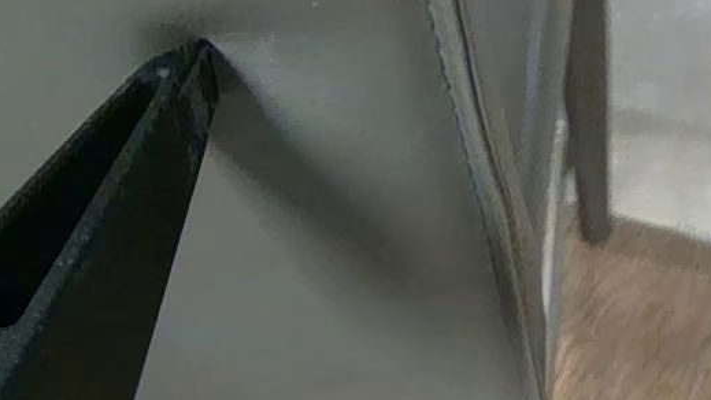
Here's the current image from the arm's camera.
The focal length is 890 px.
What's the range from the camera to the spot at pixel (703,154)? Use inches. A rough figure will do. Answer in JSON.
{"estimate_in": 35}
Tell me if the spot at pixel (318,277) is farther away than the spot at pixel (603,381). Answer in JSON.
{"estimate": false}
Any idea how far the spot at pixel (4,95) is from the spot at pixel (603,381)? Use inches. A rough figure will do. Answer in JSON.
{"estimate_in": 28}
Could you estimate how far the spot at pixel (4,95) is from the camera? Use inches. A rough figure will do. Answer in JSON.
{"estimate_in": 6}
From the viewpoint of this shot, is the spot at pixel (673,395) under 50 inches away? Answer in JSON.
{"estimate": true}
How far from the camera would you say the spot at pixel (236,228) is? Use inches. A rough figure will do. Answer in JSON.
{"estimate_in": 6}
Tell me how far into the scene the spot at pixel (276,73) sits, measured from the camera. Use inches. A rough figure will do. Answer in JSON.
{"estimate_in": 5}
